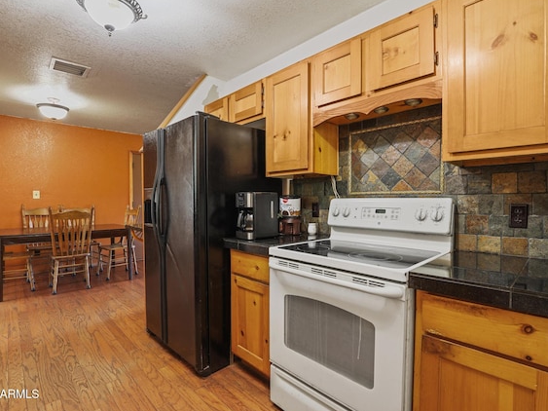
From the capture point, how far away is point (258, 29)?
2.19 metres

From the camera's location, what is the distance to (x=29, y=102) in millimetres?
3882

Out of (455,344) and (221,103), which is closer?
(455,344)

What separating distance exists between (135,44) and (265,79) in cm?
109

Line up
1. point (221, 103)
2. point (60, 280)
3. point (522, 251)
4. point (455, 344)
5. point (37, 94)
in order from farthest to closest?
point (60, 280) > point (37, 94) > point (221, 103) > point (522, 251) > point (455, 344)

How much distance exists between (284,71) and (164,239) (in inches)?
57.4

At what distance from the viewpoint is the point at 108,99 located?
148 inches

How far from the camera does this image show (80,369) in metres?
2.03

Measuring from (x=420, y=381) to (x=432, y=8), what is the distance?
1.61 metres

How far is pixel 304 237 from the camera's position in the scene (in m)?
2.10

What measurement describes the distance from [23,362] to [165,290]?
1044 mm

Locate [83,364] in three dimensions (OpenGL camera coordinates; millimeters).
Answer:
(-1305, -1088, -2092)

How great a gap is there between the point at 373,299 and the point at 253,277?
84cm

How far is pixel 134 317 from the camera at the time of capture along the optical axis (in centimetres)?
294

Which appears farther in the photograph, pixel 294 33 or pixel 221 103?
pixel 221 103

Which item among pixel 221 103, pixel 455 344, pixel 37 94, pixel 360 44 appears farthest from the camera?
pixel 37 94

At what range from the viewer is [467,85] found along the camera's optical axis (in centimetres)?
128

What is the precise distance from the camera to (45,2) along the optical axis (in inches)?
74.4

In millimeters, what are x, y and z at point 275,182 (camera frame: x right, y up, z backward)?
(17, 187, -2443)

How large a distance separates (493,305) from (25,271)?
210 inches

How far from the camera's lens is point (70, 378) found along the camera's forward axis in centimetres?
194

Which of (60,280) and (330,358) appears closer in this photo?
(330,358)

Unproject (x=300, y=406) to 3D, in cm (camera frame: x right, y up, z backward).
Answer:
(13, -101, -151)
